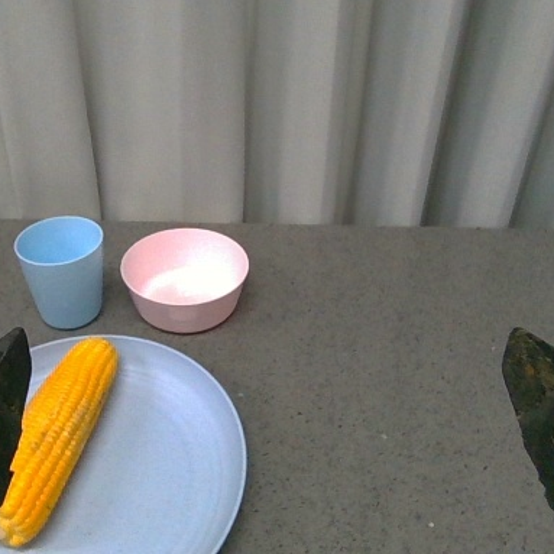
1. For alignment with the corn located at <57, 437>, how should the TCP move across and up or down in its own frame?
10.7 centimeters left / 24.3 centimeters down
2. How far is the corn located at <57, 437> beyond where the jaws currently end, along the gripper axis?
Approximately 17.4 centimeters
